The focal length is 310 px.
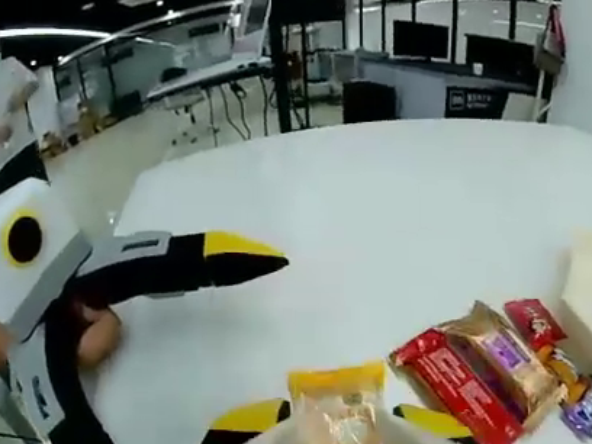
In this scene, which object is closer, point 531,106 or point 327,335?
point 327,335

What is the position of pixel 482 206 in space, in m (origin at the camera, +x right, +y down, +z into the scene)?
(0.195, -0.022, 0.283)

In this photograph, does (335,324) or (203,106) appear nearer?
(335,324)

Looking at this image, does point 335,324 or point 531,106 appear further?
point 531,106

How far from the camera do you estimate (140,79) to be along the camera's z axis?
456.8 centimetres

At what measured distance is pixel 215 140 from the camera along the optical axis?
3.081 meters

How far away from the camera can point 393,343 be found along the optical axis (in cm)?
16.6

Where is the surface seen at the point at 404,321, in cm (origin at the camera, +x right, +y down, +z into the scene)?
(6.8, 6.2, 17.8)

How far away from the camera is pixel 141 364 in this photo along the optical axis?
0.559ft

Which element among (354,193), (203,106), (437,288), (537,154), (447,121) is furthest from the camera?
(203,106)

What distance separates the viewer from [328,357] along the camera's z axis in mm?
164

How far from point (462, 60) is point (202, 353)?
4.269 metres

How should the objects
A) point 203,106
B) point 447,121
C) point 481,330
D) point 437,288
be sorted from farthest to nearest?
point 203,106 > point 447,121 > point 437,288 > point 481,330

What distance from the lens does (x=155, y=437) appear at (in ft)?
0.420

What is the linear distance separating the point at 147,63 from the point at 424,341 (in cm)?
588.8

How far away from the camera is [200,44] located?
4.554 metres

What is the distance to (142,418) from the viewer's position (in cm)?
13.8

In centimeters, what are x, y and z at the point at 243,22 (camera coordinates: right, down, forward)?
(-16.5, -56.4, 72.2)

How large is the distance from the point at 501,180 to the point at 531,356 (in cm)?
28.4

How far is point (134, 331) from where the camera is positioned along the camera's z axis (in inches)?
7.68

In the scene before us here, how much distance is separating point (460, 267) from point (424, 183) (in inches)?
5.69

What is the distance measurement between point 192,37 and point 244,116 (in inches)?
95.45

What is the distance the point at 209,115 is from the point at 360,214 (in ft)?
13.651
